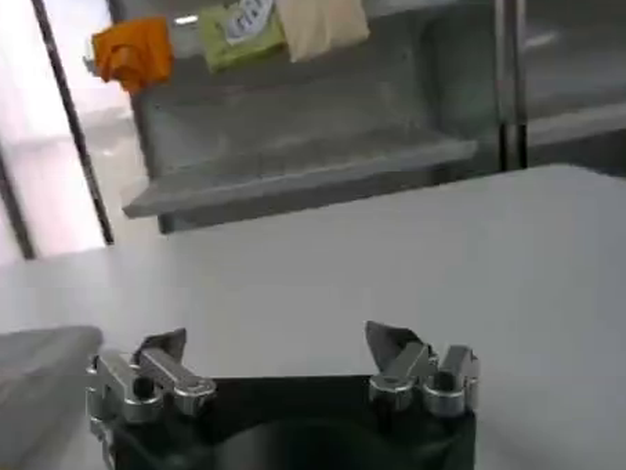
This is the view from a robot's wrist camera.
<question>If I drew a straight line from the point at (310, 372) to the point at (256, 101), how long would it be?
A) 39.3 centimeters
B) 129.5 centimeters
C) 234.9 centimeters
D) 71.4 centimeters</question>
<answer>B) 129.5 centimeters</answer>
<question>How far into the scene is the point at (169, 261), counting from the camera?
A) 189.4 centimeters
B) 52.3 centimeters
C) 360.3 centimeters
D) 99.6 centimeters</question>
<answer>B) 52.3 centimeters</answer>
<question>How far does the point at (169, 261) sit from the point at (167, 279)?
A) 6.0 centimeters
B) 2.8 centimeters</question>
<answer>A) 6.0 centimeters</answer>
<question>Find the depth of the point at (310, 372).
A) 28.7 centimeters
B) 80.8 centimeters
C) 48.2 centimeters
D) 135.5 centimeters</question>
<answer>A) 28.7 centimeters</answer>
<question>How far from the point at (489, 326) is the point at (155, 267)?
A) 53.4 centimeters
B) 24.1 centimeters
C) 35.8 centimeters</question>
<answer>C) 35.8 centimeters</answer>
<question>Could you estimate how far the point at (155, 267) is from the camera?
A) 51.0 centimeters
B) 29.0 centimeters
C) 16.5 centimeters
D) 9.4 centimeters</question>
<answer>A) 51.0 centimeters</answer>
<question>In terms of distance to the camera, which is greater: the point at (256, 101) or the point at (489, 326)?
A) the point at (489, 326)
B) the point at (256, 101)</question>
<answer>B) the point at (256, 101)</answer>
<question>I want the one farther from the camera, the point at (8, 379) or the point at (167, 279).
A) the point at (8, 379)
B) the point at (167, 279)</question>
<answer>B) the point at (167, 279)</answer>
